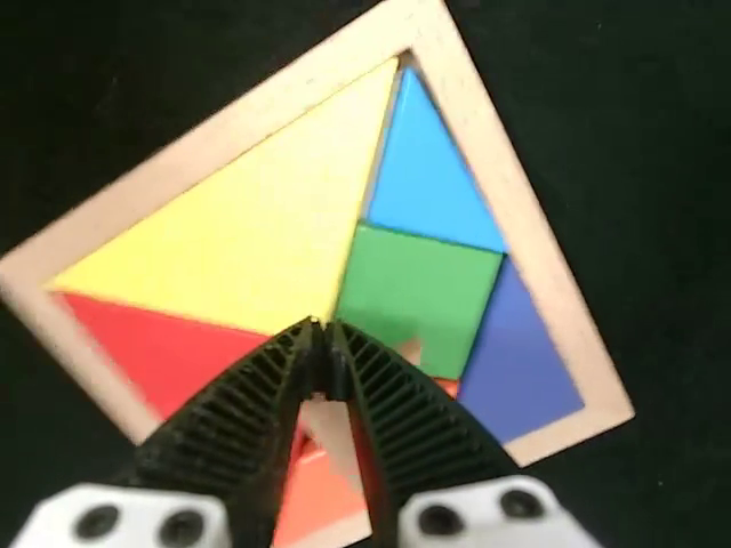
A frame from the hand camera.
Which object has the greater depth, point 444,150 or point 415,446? Point 444,150 is more distant.
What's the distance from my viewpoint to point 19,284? 5.0 inches.
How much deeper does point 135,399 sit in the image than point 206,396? Roughly 1.6 inches.
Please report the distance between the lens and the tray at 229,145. 4.6 inches, roughly.
